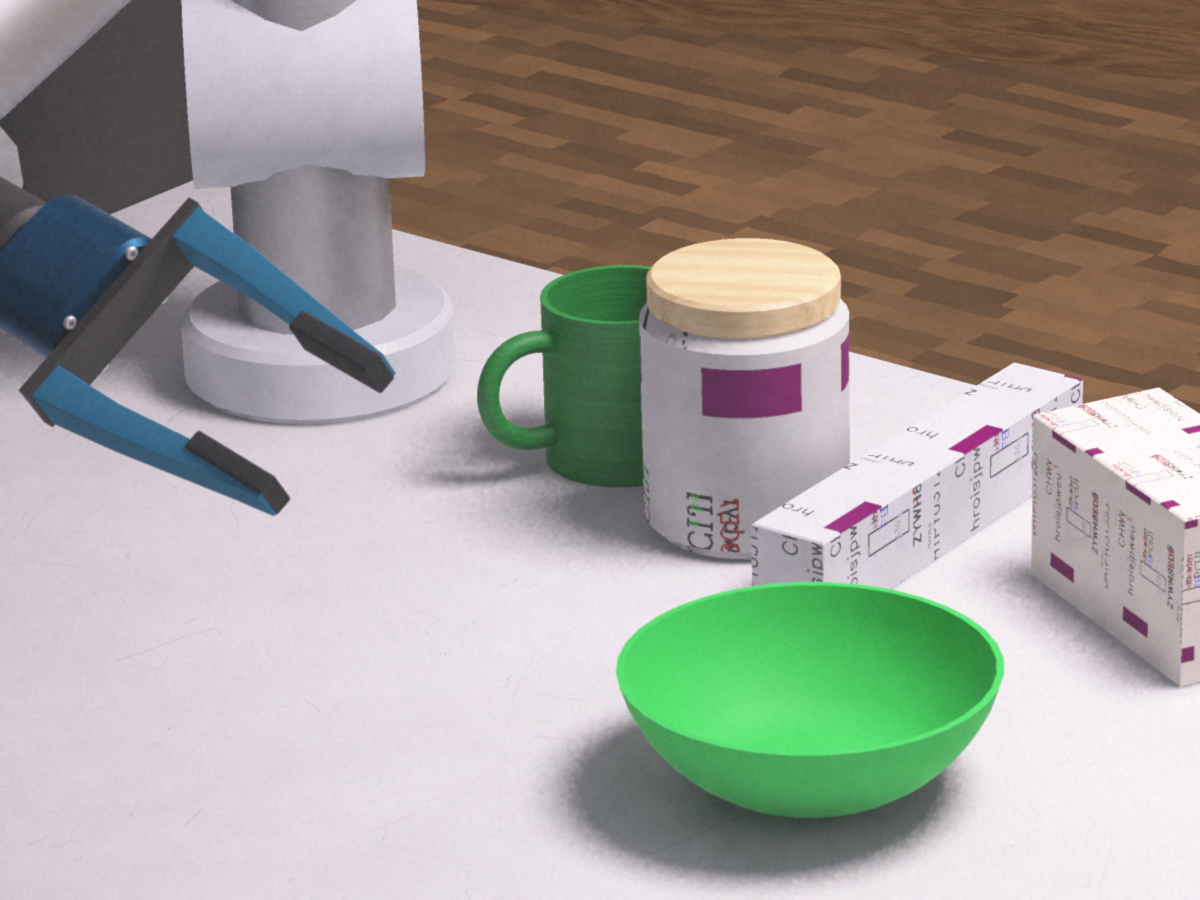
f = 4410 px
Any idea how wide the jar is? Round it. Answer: Best guess: 0.1 meters.
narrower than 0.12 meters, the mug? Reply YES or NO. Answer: YES
